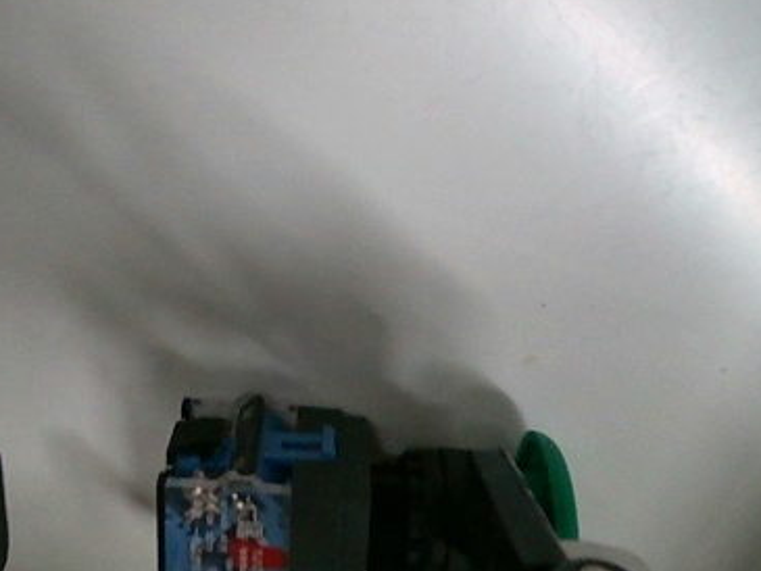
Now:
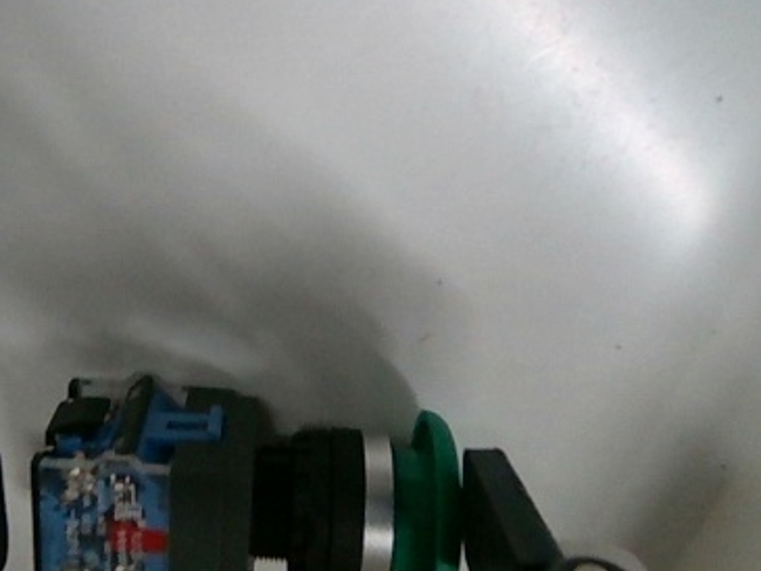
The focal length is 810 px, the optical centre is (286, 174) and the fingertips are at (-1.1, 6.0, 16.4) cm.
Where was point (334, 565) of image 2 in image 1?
out of view
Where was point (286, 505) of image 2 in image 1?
[402, 524]
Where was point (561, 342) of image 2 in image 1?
[667, 364]
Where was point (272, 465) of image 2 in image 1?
[388, 485]
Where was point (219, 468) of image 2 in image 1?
[337, 488]
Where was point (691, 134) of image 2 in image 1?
out of view
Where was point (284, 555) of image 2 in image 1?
out of view
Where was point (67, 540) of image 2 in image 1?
[190, 557]
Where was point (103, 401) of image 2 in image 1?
[217, 421]
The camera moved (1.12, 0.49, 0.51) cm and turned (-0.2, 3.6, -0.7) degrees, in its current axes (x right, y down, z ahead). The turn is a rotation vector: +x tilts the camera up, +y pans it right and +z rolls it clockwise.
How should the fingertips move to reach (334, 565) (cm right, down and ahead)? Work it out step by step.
Same point in image 1: out of view, so can't triangulate
Depth by eye ≈ 14.7 cm
Right of the camera = (x - centre x) × depth / focal length = (334 - 286) × 14.7 / 810 = 0.9 cm
Down from the camera = (y - centre y) × depth / focal length = (565 - 174) × 14.7 / 810 = 7.1 cm
Offset = (right, down, depth) - fingertips = (0.9, 7.1, 14.7) - (-1.1, 6.0, 16.4) = (2.0, 1.1, -1.7) cm
Would closing now pinch that exact spot? maybe
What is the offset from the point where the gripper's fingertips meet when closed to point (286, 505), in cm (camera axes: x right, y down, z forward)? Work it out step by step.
Same point in image 1: (402, 524)
Lens distortion: small
Without the rotation = (402, 524) rotated by (0.2, -3.6, 0.7) degrees = (346, 519)
Disparity in x = 346 - 286 = 60 px
Pixels from centre = 346 - 286 = 60 px
Depth = (focal length × move right - pixels from centre × move ahead) / disparity = (810 × 1.12 - 60 × 0.51) / 60 = (907.2 - 30.6) / 60 = 876.6 / 60 = 14.6 cm
Right of the camera = (x - centre x) × depth / focal length = (286 - 286) × 14.6 / 810 = 0.0 cm
Down from the camera = (y - centre y) × depth / focal length = (505 - 174) × 14.6 / 810 = 6.0 cm
Offset = (right, down, depth) - fingertips = (0.0, 6.0, 14.6) - (-1.1, 6.0, 16.4) = (1.1, 0.0, -1.8) cm
Would closing now pinch that exact spot? yes
